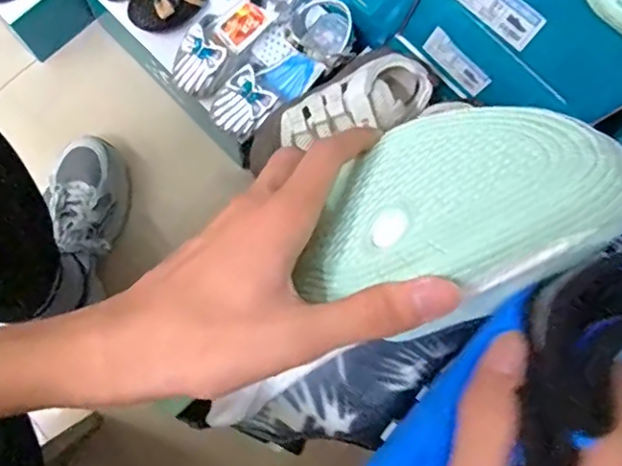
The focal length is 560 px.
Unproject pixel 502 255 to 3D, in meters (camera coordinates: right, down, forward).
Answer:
(0.069, 0.008, 0.223)

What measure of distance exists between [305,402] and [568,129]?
18.4 centimetres

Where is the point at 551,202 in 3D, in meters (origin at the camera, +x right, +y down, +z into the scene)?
(0.086, -0.012, 0.222)

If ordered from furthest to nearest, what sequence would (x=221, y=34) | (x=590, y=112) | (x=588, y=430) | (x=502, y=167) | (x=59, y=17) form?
(x=59, y=17), (x=221, y=34), (x=590, y=112), (x=502, y=167), (x=588, y=430)

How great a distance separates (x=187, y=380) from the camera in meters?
0.229

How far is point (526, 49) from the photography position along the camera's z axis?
0.540m

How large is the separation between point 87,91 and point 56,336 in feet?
2.202

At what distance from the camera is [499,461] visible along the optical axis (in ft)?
0.698

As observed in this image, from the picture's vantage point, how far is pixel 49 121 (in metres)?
0.814

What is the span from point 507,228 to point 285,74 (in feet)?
1.685

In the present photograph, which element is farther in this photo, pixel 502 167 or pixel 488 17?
pixel 488 17

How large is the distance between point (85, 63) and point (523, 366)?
768 mm

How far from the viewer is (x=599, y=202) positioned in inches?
8.61

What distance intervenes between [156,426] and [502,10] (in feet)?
2.433

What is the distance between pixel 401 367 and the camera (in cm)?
28.5

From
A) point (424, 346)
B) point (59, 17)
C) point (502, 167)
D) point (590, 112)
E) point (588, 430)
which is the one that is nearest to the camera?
point (588, 430)

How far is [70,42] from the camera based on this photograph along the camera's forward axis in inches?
32.06

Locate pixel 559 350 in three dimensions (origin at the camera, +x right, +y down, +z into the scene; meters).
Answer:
(0.086, 0.041, 0.217)

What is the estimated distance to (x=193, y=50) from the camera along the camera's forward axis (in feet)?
2.177

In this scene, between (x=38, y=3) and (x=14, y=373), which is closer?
(x=14, y=373)

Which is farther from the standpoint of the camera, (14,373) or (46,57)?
(46,57)

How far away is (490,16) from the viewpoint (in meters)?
0.540

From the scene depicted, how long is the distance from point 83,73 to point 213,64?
26.5 cm
